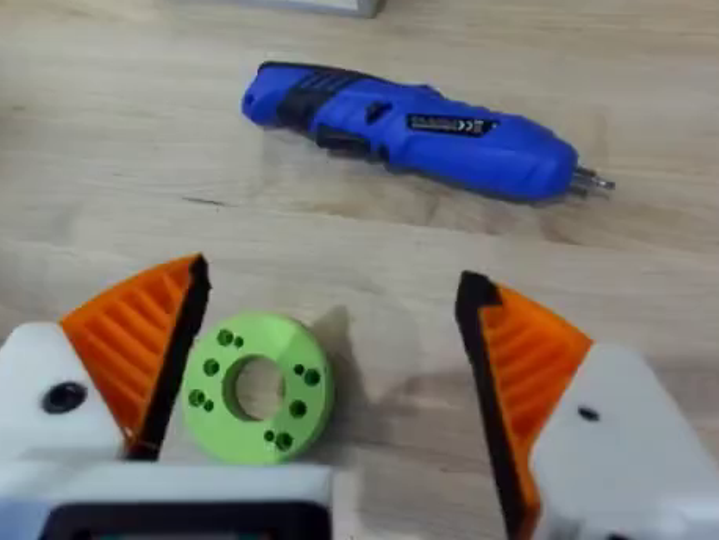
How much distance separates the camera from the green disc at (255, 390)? 34.4 centimetres
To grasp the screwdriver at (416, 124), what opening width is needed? 4.7 centimetres
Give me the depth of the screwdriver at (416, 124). 32.7 centimetres
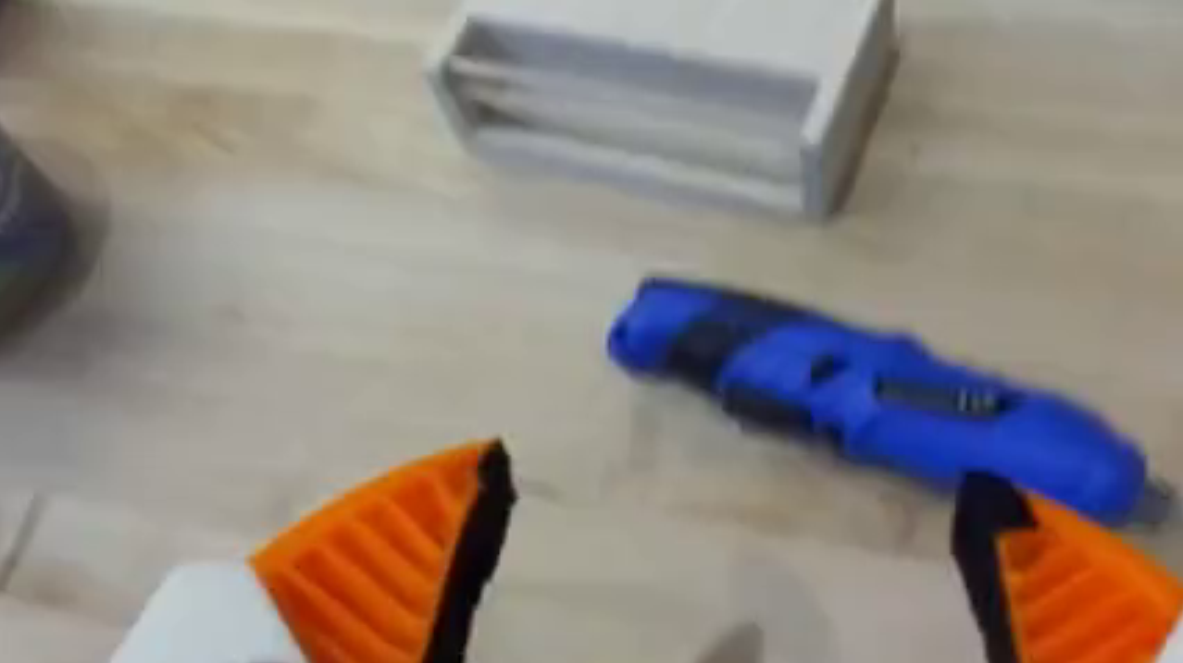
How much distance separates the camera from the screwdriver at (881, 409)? 35.9 centimetres
